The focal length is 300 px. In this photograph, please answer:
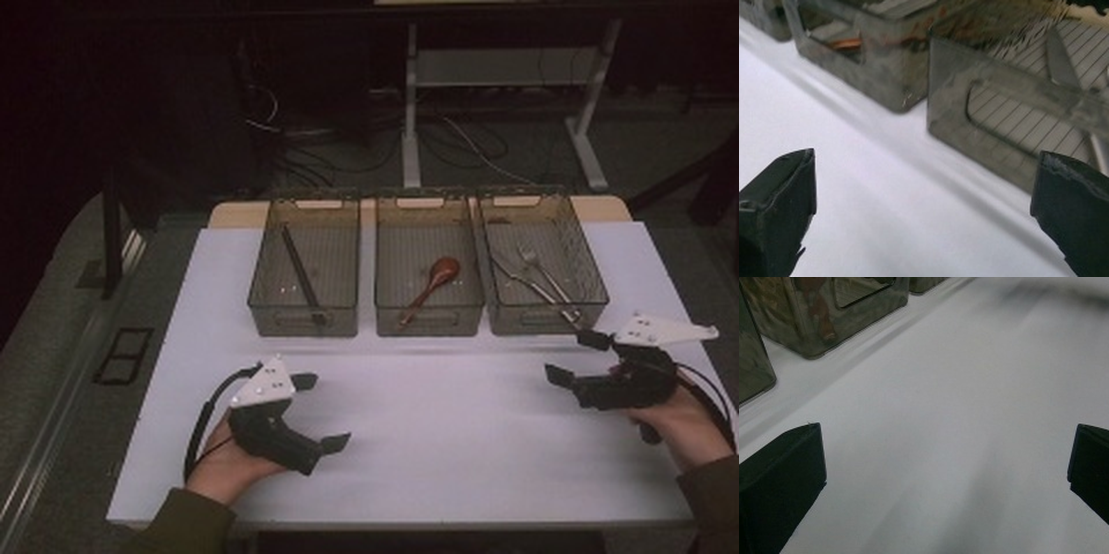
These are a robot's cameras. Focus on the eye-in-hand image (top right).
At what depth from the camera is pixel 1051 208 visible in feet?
0.30

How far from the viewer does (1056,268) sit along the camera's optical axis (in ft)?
0.50

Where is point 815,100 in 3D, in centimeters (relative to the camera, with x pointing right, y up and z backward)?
(-9.1, 3.2, -24.5)

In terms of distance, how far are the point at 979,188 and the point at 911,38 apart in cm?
10.5

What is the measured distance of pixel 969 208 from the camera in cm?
17.4

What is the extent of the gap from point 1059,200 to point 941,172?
0.357ft

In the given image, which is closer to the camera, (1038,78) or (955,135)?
(1038,78)

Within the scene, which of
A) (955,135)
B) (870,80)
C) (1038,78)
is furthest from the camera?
(870,80)

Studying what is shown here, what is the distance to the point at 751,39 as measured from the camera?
320 mm

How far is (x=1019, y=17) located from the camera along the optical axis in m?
0.28

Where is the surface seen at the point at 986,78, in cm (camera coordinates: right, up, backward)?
(3.2, 3.1, -16.0)

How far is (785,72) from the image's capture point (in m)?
0.27

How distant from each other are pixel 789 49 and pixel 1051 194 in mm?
300

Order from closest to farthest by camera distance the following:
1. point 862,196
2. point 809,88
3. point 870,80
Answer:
point 862,196 < point 870,80 < point 809,88

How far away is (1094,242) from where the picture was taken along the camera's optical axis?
0.247 feet

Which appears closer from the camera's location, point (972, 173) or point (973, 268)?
point (973, 268)

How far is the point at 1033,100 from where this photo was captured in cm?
14.9

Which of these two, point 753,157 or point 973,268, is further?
point 753,157

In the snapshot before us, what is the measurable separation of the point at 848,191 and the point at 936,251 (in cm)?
6.4

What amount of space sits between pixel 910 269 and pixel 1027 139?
12.4 centimetres

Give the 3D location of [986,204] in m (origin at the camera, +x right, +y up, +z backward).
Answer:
(0.035, -0.038, -0.177)

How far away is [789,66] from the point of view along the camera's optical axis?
282 mm

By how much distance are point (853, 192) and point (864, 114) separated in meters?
0.07
